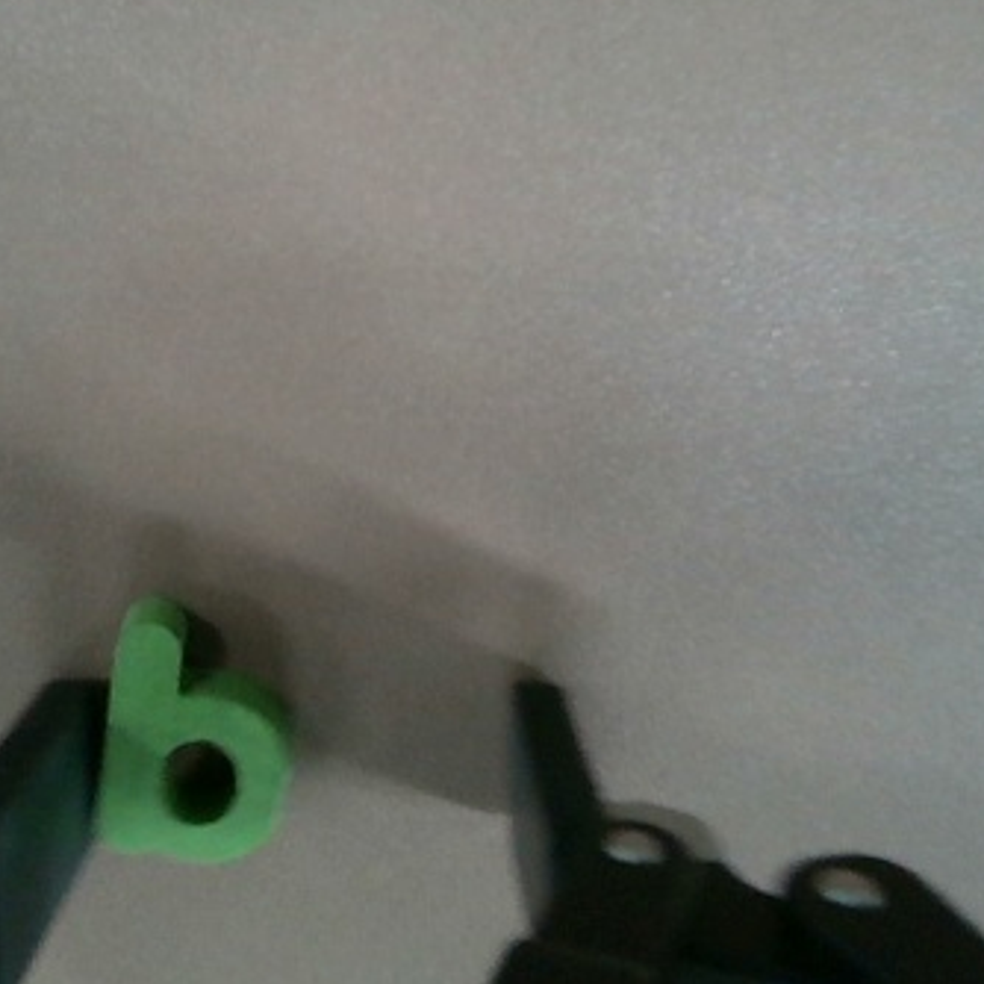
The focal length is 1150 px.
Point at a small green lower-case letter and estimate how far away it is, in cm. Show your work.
Location: (198, 749)
Edges: (106, 722), (291, 743)
Span in pixels = sqrt((291 - 106)**2 + (743 - 722)**2) = 186 px
Real span ~ 2.4 cm
Depth = focal length * real span / span in pixels = 1150 * 2.4 / 186 = 14.8 cm
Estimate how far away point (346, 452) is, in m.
0.146
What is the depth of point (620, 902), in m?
0.105
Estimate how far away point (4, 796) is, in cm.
12.7
